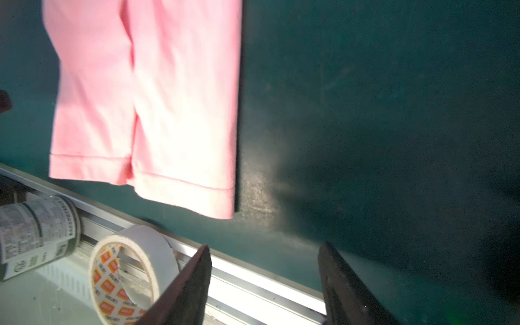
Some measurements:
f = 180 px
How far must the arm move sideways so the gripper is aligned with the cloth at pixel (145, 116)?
left 98mm
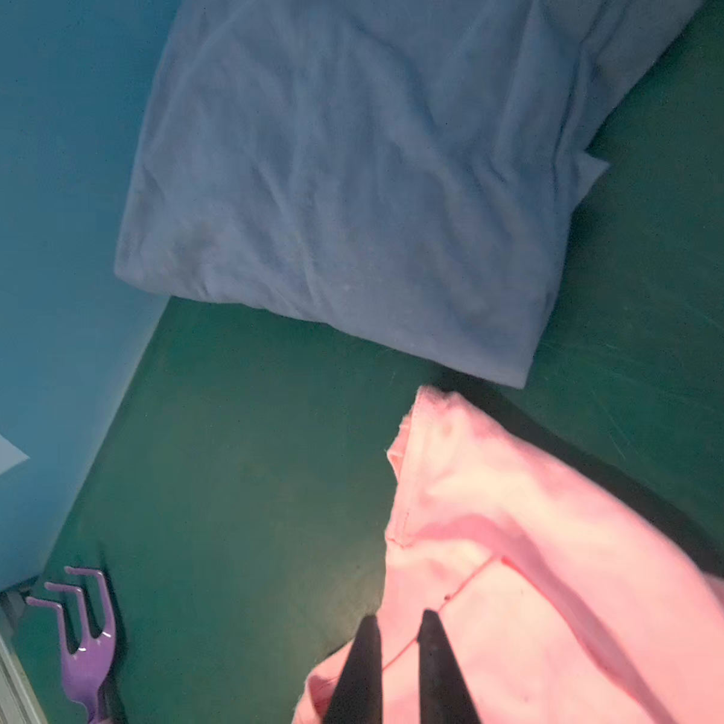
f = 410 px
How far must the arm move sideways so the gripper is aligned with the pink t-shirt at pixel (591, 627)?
right 87mm
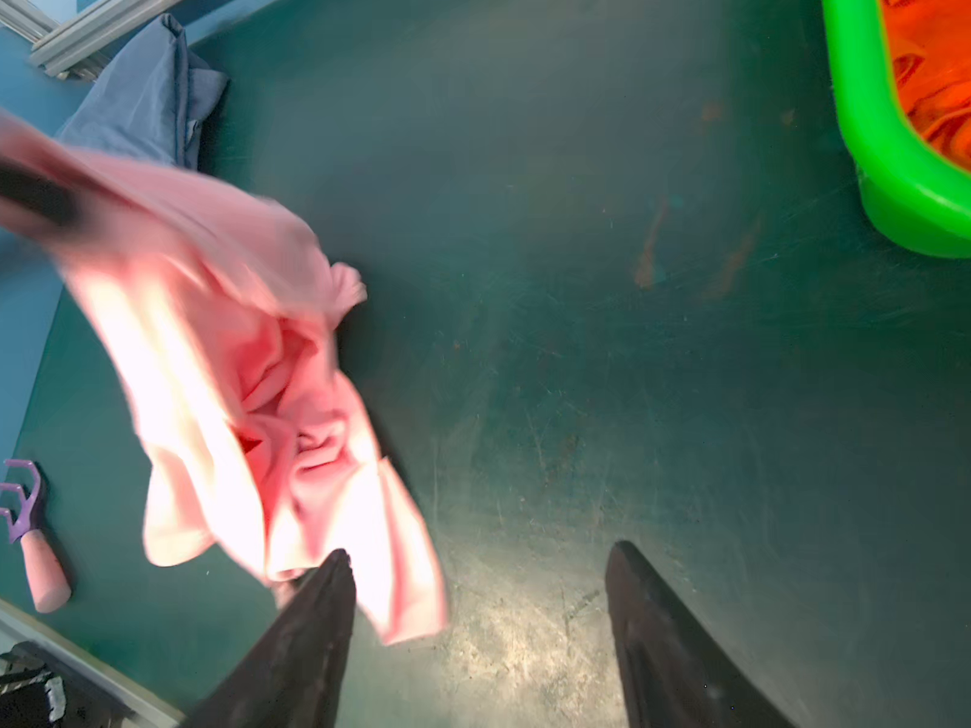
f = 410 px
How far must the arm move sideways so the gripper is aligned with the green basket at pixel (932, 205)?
right 164mm
